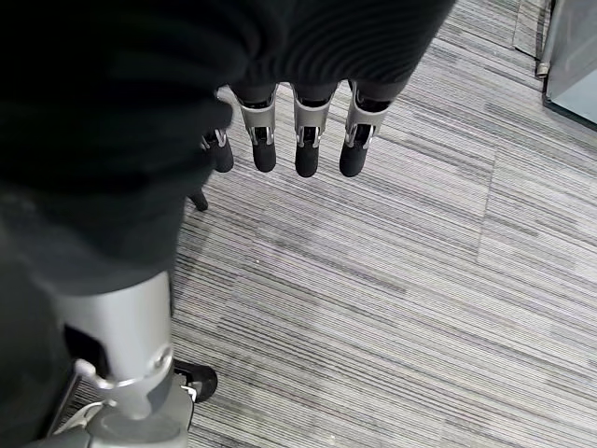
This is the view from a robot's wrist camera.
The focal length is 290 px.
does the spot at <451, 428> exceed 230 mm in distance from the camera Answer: Yes
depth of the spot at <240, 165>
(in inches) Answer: Around 25.4 in
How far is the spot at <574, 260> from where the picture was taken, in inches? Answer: Around 25.9 in
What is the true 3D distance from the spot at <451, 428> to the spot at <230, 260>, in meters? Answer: Around 0.516 m
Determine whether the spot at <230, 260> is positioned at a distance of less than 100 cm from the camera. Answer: Yes
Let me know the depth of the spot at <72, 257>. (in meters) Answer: Around 0.061 m
